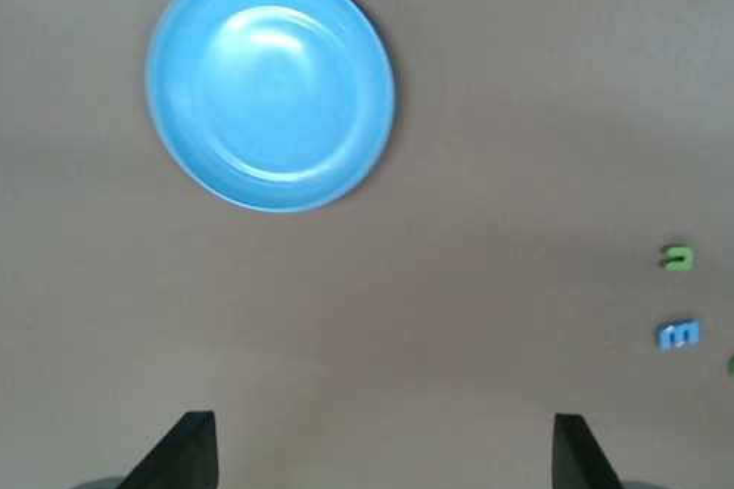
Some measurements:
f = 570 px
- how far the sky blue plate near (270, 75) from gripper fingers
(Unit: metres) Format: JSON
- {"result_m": 0.389}
